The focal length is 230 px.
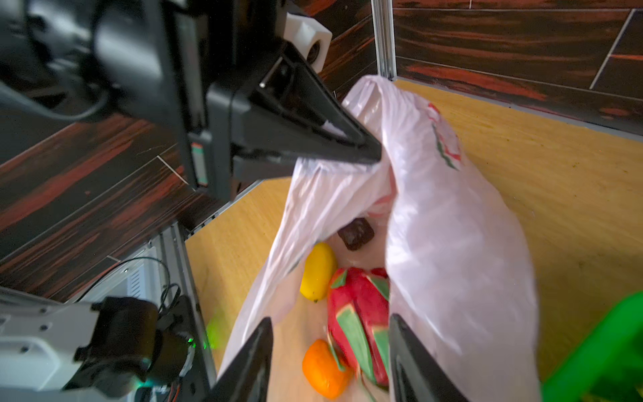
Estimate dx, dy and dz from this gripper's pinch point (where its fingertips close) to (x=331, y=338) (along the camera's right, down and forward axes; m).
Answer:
(0.004, 0.105, 0.173)

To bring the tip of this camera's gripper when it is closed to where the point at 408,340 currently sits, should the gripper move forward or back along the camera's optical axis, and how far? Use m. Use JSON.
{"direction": "back", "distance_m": 0.019}

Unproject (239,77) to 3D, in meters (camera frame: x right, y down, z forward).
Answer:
(-0.037, -0.047, 0.093)

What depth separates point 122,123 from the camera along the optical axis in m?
0.42

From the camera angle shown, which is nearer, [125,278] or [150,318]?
[150,318]

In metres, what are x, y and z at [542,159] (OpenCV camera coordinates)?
(0.360, -0.061, 0.379)

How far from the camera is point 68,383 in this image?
0.23m

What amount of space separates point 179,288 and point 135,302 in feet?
0.44

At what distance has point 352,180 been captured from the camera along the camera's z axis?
12.9 centimetres

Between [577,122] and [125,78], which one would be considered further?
[577,122]

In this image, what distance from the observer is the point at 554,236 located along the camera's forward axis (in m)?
0.31

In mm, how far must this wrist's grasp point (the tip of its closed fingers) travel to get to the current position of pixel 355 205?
66

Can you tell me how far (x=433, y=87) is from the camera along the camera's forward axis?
0.59 meters

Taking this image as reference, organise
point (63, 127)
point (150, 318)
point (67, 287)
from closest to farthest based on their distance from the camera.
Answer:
point (150, 318) → point (63, 127) → point (67, 287)

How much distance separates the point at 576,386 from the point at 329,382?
20.8 cm

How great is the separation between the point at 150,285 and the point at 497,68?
84.4 cm

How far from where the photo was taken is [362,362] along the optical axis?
0.717ft

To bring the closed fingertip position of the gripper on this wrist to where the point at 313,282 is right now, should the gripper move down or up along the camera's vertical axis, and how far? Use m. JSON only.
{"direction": "down", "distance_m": 0.061}

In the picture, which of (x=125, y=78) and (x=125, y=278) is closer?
(x=125, y=78)

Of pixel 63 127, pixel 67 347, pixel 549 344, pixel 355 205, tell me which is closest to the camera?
pixel 355 205

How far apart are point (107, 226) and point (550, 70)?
3.044 ft

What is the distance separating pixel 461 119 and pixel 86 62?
1.861 feet

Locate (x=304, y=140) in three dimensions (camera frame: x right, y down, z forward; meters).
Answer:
(-0.011, -0.025, 0.105)

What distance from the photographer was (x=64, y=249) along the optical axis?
0.46 m

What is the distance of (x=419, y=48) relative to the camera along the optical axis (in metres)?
0.59

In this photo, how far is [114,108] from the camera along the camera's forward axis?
10.4 cm

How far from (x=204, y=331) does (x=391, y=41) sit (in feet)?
2.57
